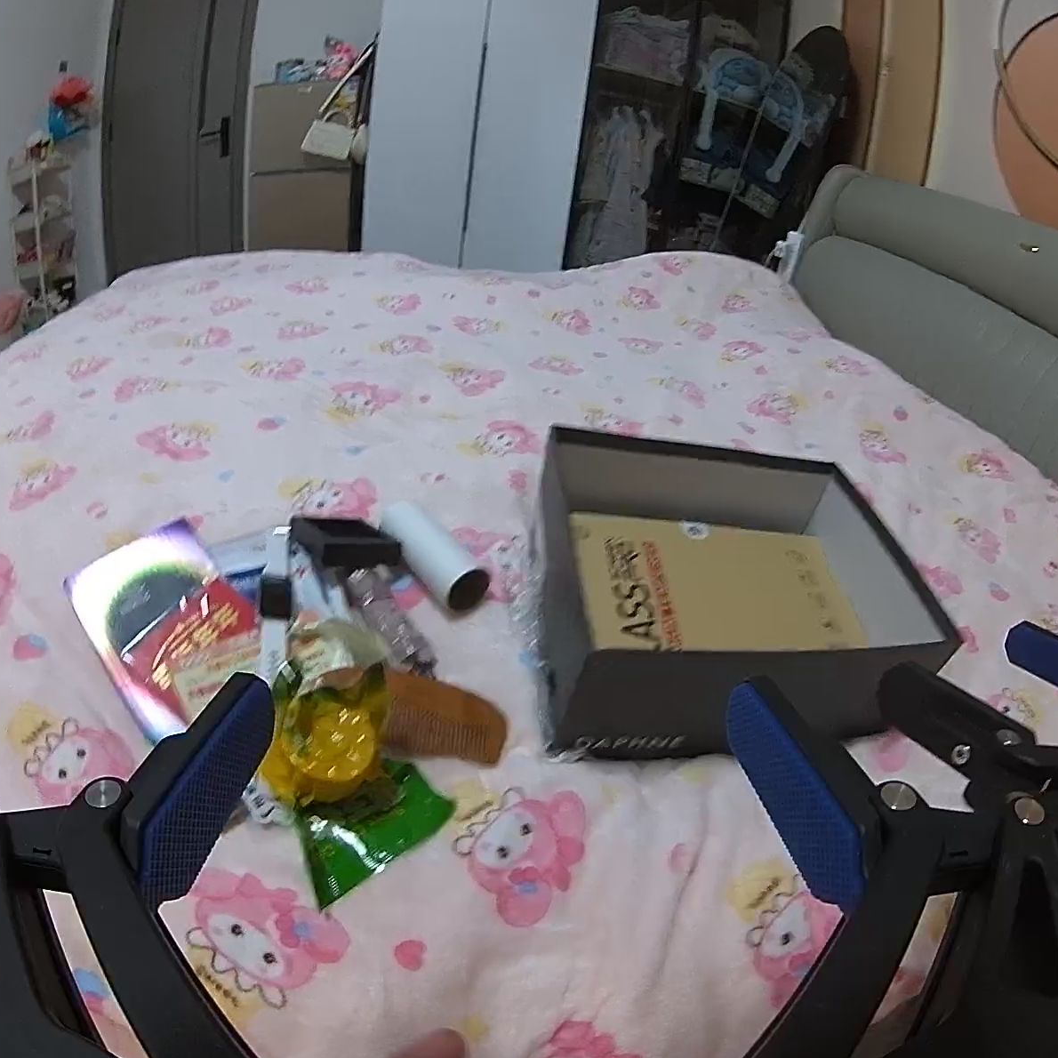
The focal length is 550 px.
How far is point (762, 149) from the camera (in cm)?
155.3
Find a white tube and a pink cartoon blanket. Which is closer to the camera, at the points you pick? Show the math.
White tube: pixel (436, 557), depth: about 39.0 cm
Pink cartoon blanket: pixel (610, 927), depth: about 22.3 cm
Compare the depths: 22.3 < 39.0
Answer: pink cartoon blanket
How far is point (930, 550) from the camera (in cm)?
45.8
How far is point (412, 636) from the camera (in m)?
0.353
